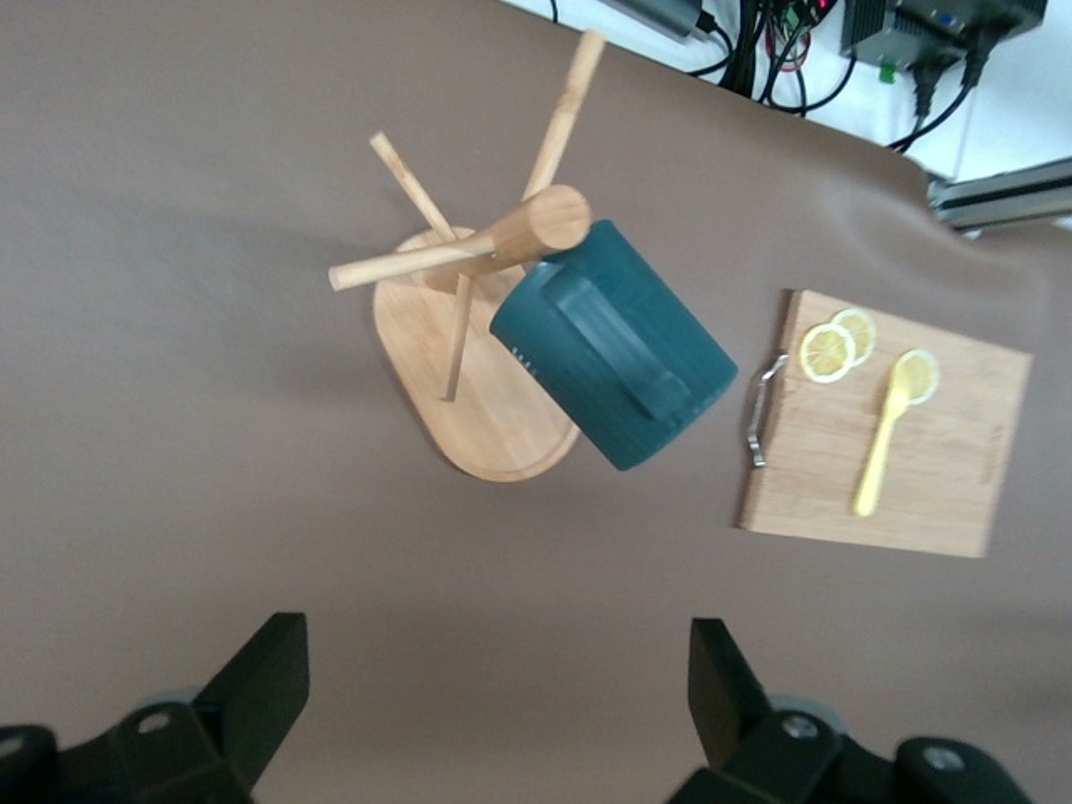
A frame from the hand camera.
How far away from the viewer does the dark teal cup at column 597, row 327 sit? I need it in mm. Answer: 264mm
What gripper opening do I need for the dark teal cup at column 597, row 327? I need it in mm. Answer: 94mm
